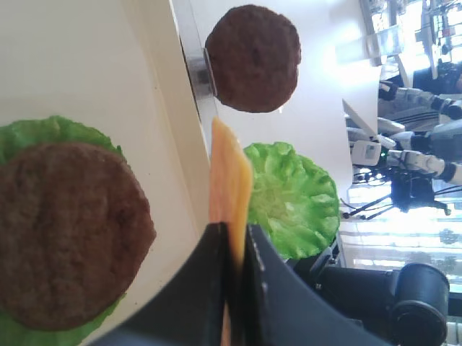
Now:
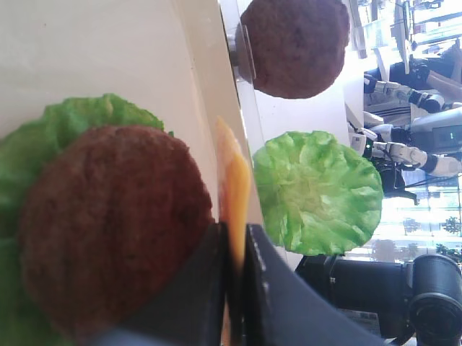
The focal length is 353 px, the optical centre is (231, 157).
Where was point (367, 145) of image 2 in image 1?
[382, 154]
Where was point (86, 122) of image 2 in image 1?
[33, 139]
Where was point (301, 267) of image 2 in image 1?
hidden
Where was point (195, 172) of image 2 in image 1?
[131, 181]
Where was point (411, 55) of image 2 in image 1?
[440, 60]
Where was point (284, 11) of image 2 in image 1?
[243, 34]
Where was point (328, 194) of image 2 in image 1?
[291, 201]
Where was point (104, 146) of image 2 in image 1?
[35, 160]
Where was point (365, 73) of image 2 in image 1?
[386, 80]
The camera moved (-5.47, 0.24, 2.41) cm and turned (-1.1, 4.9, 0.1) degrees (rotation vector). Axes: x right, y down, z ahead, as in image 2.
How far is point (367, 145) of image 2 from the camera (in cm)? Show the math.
Same point in image 1: (382, 154)
Lens distortion: small
Corrected for the turn = (382, 154) rotated by (1.1, -4.9, -0.1) degrees = (347, 147)
Shift in x = 347 - 367 = -20 px
Pixels from centre = 347 - 231 = 116 px
Depth = (focal length · move right - pixels from centre · move ahead) / shift = (353 · (-5.47) - 116 · 2.41) / (-20) = (-1930.91 - 279.56) / (-20) = -2210.47 / (-20) = 110.5 cm
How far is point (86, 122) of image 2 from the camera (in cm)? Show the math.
Same point in image 1: (33, 139)
Lens distortion: small
Corrected for the turn = (33, 139) rotated by (1.1, -4.9, -0.1) degrees = (-9, 131)
Shift in x = -9 - 86 = -95 px
Pixels from centre = -9 - 231 = -240 px
Depth = (focal length · move right - pixels from centre · move ahead) / shift = (353 · (-5.47) - (-240) · 2.41) / (-95) = (-1930.91 - (-578.4)) / (-95) = -1352.51 / (-95) = 14.2 cm
